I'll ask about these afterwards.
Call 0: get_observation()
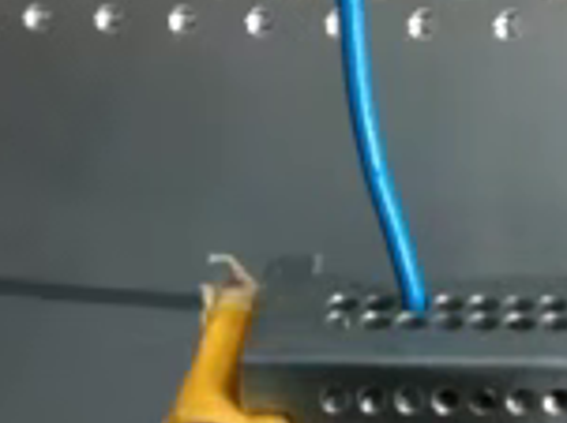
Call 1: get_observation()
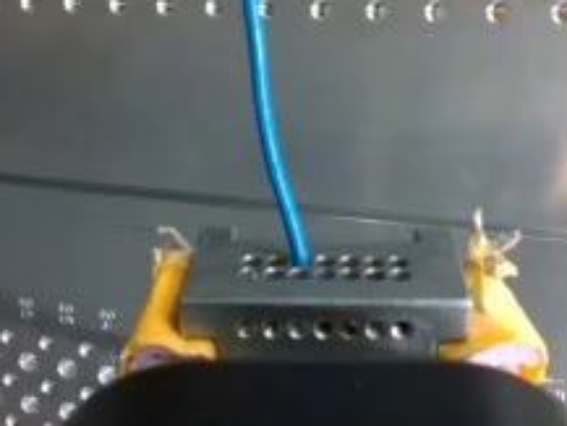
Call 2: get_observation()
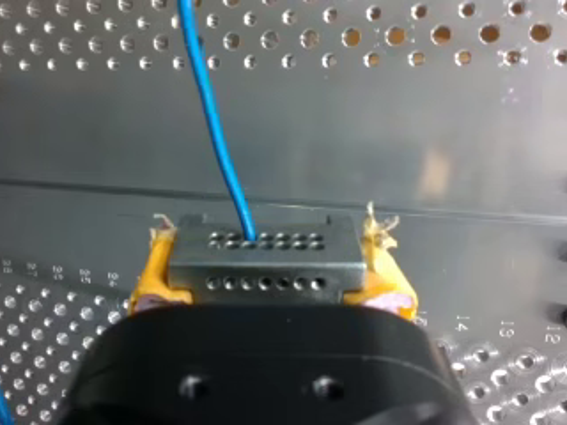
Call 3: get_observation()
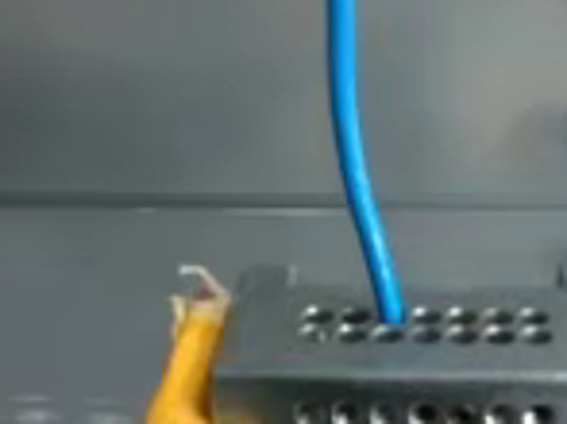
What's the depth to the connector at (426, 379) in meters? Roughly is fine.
~0.11 m.
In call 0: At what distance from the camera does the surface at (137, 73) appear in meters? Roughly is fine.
~0.28 m.
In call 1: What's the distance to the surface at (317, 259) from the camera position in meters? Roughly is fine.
~0.12 m.
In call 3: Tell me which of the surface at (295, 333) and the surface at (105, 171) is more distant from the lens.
The surface at (105, 171).
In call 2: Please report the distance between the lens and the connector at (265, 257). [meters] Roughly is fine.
~0.11 m.
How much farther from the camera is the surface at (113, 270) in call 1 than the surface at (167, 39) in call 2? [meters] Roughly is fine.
0.04 m.
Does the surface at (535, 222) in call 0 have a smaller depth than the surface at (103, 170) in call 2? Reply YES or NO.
YES.
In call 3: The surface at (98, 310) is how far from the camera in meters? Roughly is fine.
~0.30 m.
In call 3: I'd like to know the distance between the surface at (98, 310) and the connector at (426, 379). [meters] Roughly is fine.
~0.20 m.
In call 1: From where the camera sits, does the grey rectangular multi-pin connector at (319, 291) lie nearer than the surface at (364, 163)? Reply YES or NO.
YES.
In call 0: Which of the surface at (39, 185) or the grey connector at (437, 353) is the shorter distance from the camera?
The grey connector at (437, 353).
